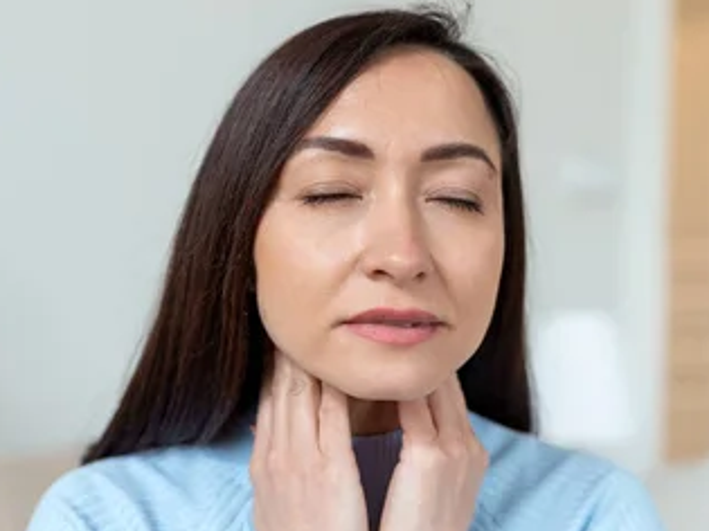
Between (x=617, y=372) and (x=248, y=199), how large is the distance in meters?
1.60

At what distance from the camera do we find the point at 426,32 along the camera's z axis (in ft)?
3.85

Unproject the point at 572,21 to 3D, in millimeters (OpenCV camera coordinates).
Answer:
(447, -500, 3281)

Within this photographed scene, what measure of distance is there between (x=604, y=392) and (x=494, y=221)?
4.89ft

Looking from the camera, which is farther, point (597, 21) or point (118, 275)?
point (597, 21)

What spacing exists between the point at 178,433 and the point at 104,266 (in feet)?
3.46

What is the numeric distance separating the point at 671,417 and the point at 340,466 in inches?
159

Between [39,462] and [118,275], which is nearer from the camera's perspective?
[39,462]

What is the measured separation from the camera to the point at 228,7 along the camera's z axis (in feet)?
7.91

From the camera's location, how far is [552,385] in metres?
2.63

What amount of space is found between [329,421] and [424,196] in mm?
173

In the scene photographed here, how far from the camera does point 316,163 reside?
3.60ft

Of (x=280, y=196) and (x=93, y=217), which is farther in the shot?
(x=93, y=217)

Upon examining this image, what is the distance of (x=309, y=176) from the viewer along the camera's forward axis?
43.2 inches

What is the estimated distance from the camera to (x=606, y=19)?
339 cm

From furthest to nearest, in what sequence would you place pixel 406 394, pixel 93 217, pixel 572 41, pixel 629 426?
1. pixel 572 41
2. pixel 629 426
3. pixel 93 217
4. pixel 406 394

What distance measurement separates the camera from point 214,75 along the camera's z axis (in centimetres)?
238

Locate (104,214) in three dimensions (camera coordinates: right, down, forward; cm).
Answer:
(-34, -7, 224)

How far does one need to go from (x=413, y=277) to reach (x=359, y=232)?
0.15ft

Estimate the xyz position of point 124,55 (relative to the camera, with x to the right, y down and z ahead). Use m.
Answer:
(-0.32, -0.29, 2.25)

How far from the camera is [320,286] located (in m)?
1.08

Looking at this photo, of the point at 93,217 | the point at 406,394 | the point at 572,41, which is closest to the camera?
the point at 406,394

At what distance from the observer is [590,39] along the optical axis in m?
3.34
